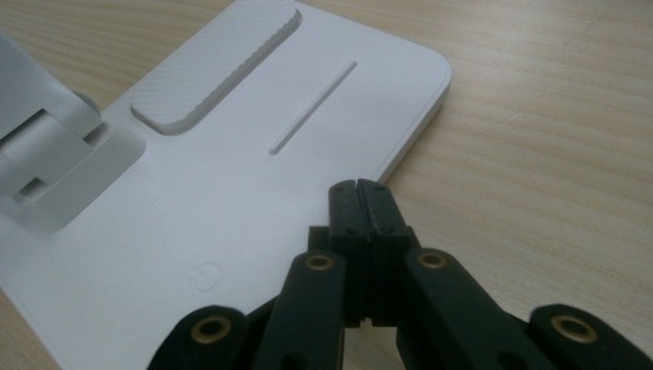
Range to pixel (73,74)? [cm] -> Around 20.1 centimeters.
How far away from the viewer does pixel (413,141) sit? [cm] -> About 12.7 centimeters from the camera.
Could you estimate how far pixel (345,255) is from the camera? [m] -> Pixel (345,255) sits about 0.075 meters away.
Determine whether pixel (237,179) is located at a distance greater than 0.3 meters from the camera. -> nope
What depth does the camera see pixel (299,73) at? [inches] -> Pixel (299,73) sits about 5.8 inches away.
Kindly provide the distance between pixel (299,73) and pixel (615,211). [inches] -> ~5.0 inches
